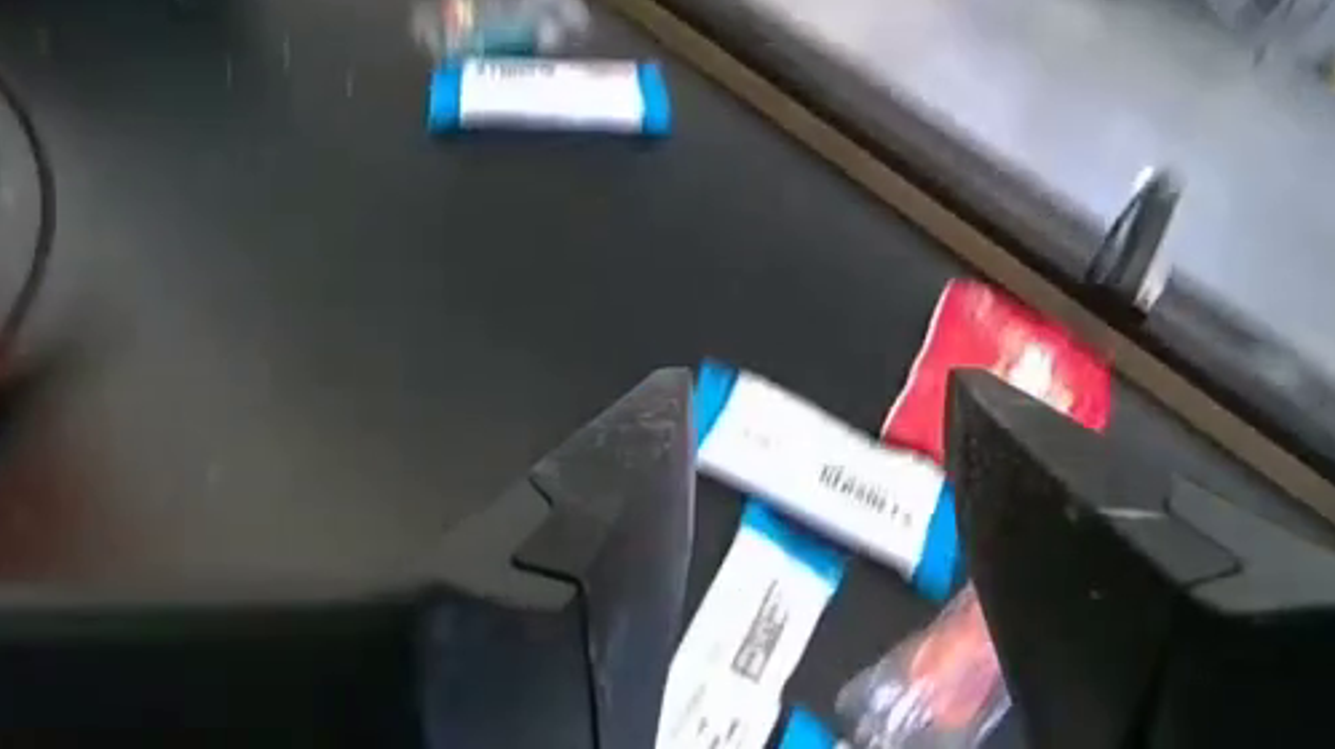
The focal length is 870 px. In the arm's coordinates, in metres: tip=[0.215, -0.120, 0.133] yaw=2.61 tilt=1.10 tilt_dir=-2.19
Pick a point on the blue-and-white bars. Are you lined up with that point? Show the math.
Blue-and-white bars: pixel (811, 474)
Spot straight below the gripper: (669, 724)
Gap right in the picture: about 0.040 m
Gap up in the picture: about 0.072 m
Picture right, in the arm's axes = (cos(yaw), sin(yaw)) = (cos(2.61), sin(2.61)) = (-0.862, 0.507)
Picture up, in the arm's axes = (-sin(yaw), cos(yaw)) = (-0.507, -0.862)
Move = gap right * picture right + gap up * picture up = 0.040 * (-0.862, 0.507) + 0.072 * (-0.507, -0.862) = (-0.071, -0.042) m
New position = tip + move = (0.215, -0.120) + (-0.071, -0.042) = (0.144, -0.162) m
Distance to move = sqrt((-0.071)^2 + (-0.042)^2) = 0.082 m
Lined up (within 0.02 m)? 0.082 >= 0.02, so no
